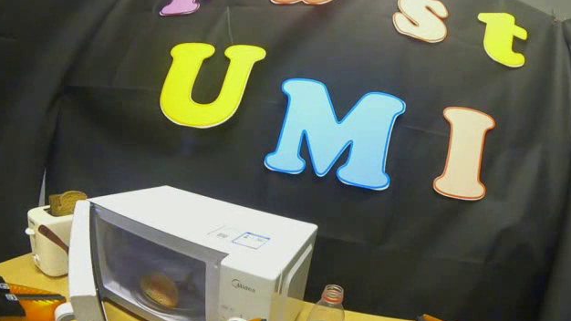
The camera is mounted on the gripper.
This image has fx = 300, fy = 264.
<question>Estimate how far from the lens the point at column 264, row 74 is.</question>
<answer>0.875 metres.</answer>
<question>Of the point at column 150, row 289 and the point at column 220, row 77, which one is farther from the camera?</question>
<answer>The point at column 220, row 77.</answer>
<question>If I'm looking through this camera, how far away is the point at column 499, row 15?</question>
<answer>0.739 metres.</answer>
<question>Looking at this photo, what's the depth of the point at column 175, row 209?</question>
<answer>0.571 metres.</answer>
<question>If I'm looking through this camera, how far away is the point at column 170, row 28?</question>
<answer>0.958 metres.</answer>
<question>Work out how far the point at column 108, row 109 is from the camera's viewpoint.</question>
<answer>0.959 metres.</answer>
<question>I'm wondering how far the point at column 150, row 289 is from the point at column 170, row 28.</question>
<answer>0.984 metres.</answer>
